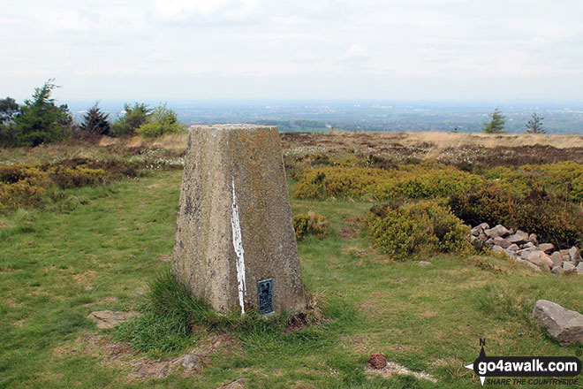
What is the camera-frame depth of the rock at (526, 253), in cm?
778.1
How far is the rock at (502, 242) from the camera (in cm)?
833.6
